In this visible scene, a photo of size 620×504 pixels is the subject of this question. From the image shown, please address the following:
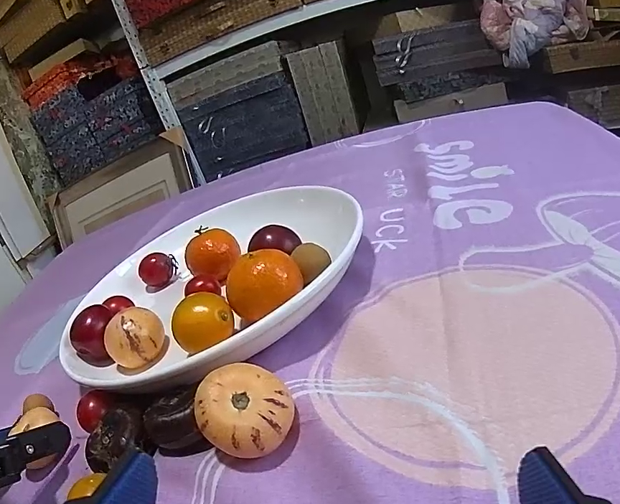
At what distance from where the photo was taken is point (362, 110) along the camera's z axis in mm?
1431

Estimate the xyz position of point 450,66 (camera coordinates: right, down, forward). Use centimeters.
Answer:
(41.2, -58.3, 122.0)

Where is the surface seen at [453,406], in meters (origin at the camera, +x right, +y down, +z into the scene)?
(0.065, 0.069, 0.184)

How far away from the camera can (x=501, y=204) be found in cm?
34.1

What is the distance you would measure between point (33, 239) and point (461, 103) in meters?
1.616

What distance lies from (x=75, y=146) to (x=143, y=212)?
1089 millimetres

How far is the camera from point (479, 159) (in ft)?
1.465

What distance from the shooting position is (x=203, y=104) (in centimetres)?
142.1

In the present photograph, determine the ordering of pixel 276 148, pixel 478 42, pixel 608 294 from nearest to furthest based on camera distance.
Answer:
pixel 608 294, pixel 478 42, pixel 276 148

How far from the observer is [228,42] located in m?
1.292

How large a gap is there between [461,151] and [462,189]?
123mm

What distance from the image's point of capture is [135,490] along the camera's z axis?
92mm

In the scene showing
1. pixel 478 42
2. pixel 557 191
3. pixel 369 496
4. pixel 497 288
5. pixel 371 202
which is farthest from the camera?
pixel 478 42

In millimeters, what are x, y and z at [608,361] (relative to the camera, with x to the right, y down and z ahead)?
(142, 46, 170)

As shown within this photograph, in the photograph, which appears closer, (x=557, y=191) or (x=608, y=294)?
(x=608, y=294)

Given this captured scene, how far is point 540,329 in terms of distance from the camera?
206 mm

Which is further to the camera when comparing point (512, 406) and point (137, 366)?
point (137, 366)

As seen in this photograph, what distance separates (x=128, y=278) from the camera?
16.19 inches

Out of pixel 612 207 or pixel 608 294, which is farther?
pixel 612 207

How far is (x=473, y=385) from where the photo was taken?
0.190 meters

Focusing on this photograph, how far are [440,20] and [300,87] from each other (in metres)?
0.506

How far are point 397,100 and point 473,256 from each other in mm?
1147

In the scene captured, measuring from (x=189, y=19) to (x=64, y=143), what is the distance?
758mm
